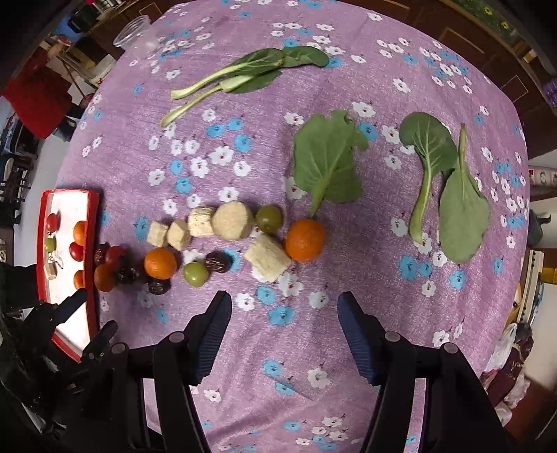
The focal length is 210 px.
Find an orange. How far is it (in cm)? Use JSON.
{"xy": [304, 243], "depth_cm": 17.2}
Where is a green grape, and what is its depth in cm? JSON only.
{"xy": [267, 217], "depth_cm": 18.5}
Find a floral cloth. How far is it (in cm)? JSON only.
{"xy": [285, 386], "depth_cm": 20.2}
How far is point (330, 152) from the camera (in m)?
0.189
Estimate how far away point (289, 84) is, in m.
0.207
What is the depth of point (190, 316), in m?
0.212
